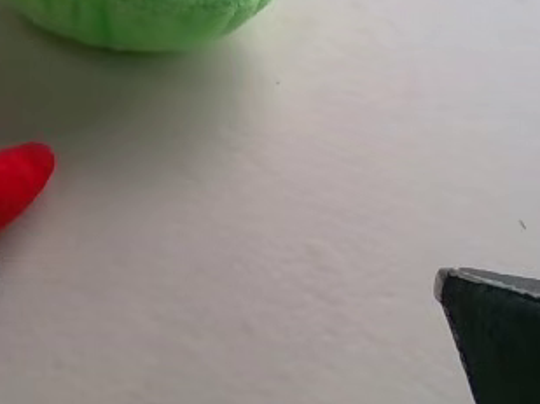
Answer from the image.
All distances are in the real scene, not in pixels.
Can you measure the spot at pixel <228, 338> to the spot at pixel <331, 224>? roughly 4.8cm
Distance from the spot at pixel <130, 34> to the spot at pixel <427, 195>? roughly 10.1cm
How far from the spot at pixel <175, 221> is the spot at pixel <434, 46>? roughly 11.9cm
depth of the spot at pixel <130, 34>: roughly 20.6cm
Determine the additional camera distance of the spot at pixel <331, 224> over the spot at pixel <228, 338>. roughly 2.7cm
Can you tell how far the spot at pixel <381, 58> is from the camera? roughly 24.5cm
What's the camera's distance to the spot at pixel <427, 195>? roughly 21.2cm
